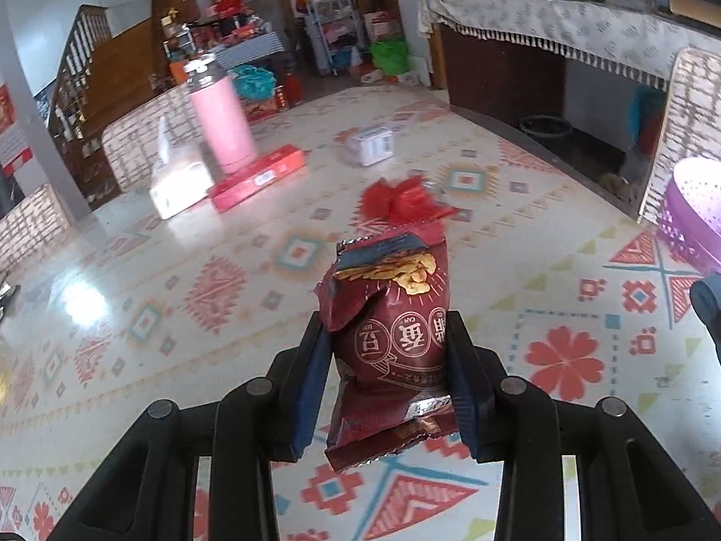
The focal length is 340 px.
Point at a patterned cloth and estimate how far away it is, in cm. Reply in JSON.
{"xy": [557, 282], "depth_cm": 23.6}
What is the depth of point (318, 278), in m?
0.290
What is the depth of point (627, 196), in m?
1.006
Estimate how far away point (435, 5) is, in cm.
140.7
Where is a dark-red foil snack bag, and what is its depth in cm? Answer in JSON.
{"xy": [384, 297], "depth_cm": 9.8}
